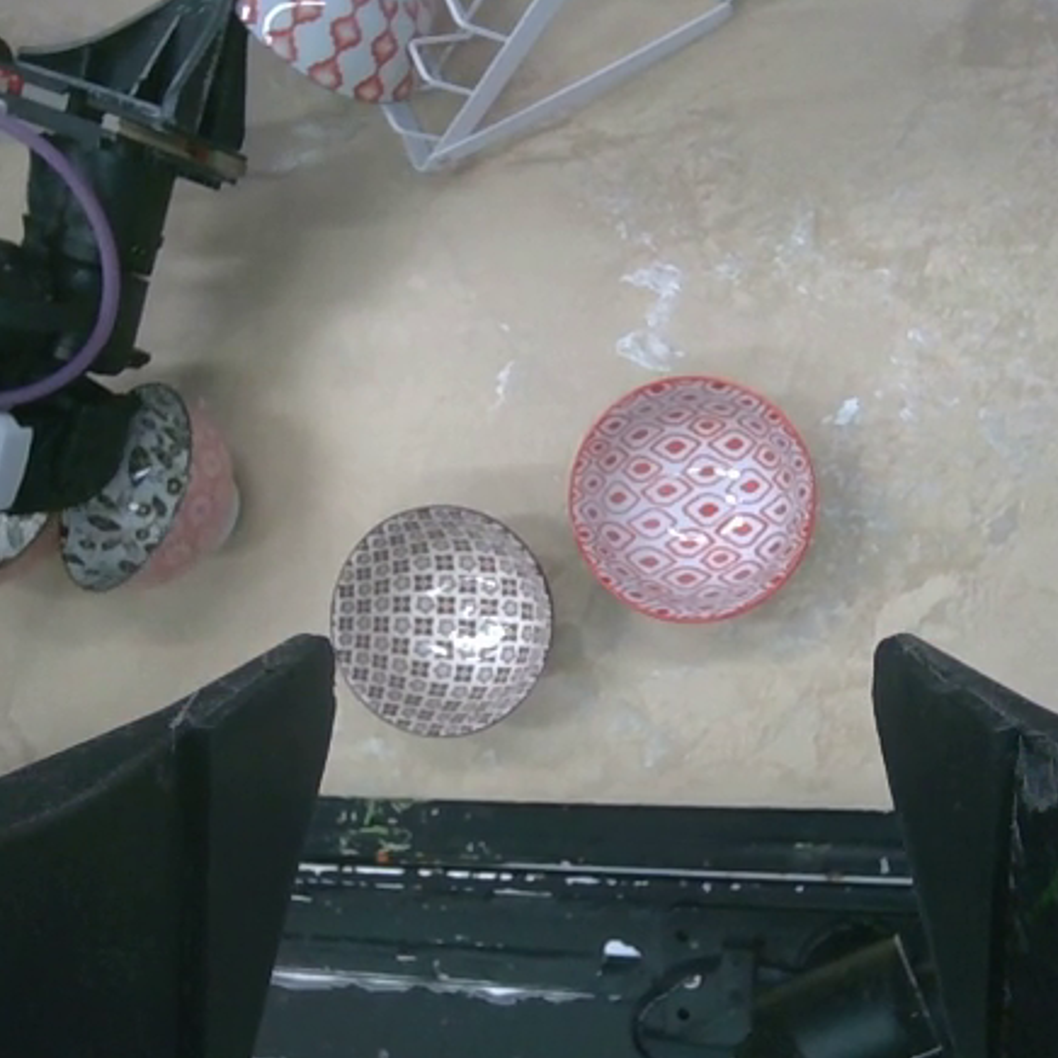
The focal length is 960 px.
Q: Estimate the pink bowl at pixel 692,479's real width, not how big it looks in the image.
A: 11.6 centimetres
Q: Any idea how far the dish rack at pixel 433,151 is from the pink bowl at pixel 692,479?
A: 23.6 centimetres
